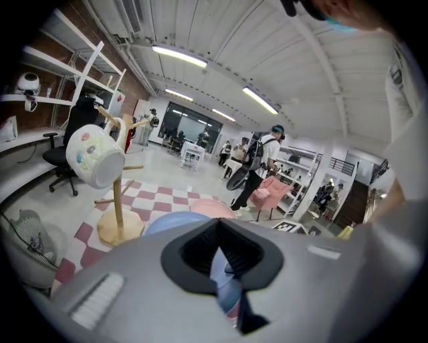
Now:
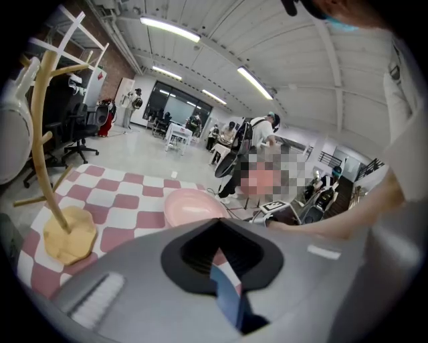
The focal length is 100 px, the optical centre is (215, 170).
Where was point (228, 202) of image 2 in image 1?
[240, 215]
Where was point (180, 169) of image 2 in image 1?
[194, 183]
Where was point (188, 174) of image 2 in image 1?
[202, 188]
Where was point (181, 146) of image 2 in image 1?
[195, 162]
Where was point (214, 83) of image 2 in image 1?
[222, 102]
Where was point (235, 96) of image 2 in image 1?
[243, 113]
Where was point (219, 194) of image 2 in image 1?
[232, 207]
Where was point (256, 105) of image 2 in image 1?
[263, 120]
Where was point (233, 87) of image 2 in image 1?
[240, 105]
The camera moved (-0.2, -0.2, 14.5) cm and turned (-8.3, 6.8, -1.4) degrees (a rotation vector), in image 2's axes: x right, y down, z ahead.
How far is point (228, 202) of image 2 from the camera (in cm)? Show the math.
In image 1: (240, 215)
Lens distortion: small
Corrected for the turn = (240, 215) rotated by (8.3, -6.8, 1.4) degrees = (226, 198)
Shift in y = 198 - 202 = -4 px, too small to triangulate
Depth ≈ 171.2 cm
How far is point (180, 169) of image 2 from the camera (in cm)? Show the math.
In image 1: (194, 183)
Lens distortion: small
Corrected for the turn = (194, 183) rotated by (8.3, -6.8, 1.4) degrees = (181, 168)
Shift in x = 181 - 180 = 1 px, too small to triangulate
Depth ≈ 209.5 cm
